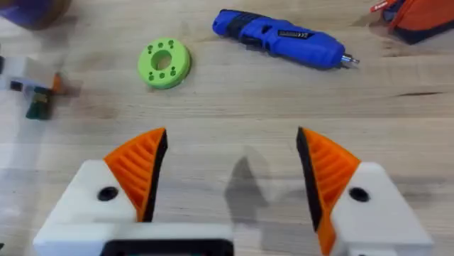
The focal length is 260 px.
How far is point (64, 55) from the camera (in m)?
0.503
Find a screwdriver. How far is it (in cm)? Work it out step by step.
Location: (306, 45)
Opposite edges: (217, 17), (358, 62)
Size in the image = √((358 − 217)² + (62 − 17)²) = 148 px
Actual size ≈ 22.4 cm
Distance = focal length × actual size / size in the image = 260 × 22.4 / 148 = 39.4 cm
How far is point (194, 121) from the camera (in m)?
0.415
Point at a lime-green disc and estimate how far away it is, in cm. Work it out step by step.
Location: (166, 52)
Opposite edges: (145, 82), (182, 45)
Size in the image = √((182 − 145)² + (82 − 45)²) = 52 px
Actual size ≈ 8.7 cm
Distance = focal length × actual size / size in the image = 260 × 8.7 / 52 = 43.5 cm
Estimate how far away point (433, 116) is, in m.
0.346
